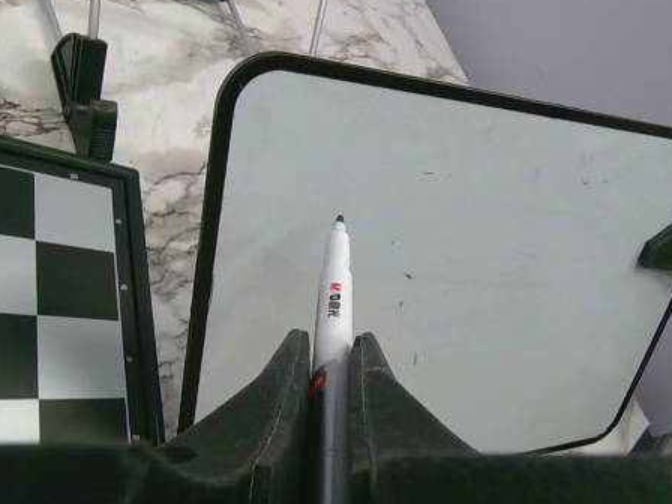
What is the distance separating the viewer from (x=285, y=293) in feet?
0.768

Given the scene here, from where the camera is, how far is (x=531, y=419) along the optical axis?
1.137 ft

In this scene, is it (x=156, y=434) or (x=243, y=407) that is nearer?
(x=243, y=407)

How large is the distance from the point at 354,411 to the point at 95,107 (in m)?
0.258

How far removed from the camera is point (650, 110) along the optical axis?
686 millimetres

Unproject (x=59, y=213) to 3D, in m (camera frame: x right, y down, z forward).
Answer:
(-0.127, -0.017, 0.274)

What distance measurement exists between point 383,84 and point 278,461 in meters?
0.166

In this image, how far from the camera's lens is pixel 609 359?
0.355 metres

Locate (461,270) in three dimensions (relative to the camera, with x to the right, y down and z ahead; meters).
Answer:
(0.058, 0.009, 0.270)

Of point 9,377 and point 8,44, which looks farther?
point 8,44

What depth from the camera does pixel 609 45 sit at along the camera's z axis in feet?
2.322

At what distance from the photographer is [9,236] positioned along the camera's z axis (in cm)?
25.3

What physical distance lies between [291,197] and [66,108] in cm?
17.4

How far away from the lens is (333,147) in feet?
0.711

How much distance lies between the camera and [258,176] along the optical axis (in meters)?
0.209

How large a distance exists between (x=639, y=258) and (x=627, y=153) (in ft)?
0.234

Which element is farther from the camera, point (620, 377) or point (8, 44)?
point (620, 377)
